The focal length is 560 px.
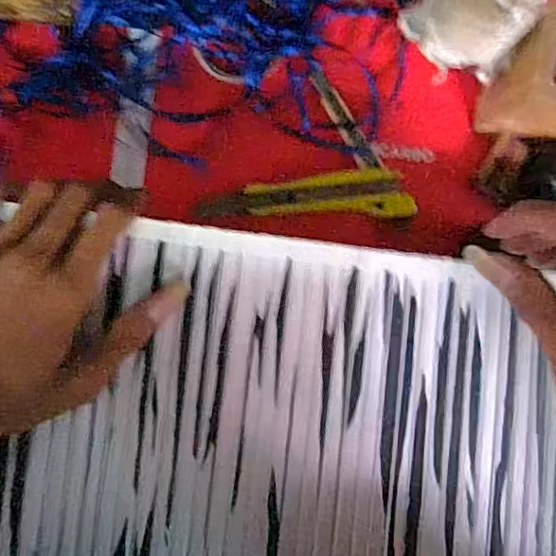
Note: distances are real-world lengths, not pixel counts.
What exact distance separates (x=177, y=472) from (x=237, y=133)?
0.290 m

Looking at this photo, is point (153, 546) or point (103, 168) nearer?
point (153, 546)

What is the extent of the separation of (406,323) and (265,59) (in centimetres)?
26.8

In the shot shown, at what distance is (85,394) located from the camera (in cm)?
28.2

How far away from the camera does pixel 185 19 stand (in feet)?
1.466

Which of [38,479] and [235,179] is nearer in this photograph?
[38,479]

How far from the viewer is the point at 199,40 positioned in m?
0.455

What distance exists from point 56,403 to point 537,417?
263 mm

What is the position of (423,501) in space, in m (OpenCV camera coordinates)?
(0.076, 0.120, 0.318)

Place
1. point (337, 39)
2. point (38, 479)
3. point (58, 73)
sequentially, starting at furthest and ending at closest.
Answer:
point (337, 39) > point (58, 73) > point (38, 479)

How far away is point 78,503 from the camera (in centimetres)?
28.4

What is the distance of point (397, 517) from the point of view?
31.4cm

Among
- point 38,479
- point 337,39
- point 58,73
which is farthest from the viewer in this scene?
point 337,39

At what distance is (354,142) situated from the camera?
48.6 centimetres

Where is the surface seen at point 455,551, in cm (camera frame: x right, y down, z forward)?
(9.2, 14.7, 32.0)

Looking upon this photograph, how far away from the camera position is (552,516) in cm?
33.4

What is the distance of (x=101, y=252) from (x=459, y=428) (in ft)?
0.712

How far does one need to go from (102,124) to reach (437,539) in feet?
1.250

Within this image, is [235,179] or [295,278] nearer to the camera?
[295,278]

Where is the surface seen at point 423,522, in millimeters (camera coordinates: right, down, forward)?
(76, 131, 318)

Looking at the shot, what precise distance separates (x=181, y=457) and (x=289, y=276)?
0.371 ft

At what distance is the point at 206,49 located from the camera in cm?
45.7

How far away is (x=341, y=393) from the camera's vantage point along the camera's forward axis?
311 millimetres
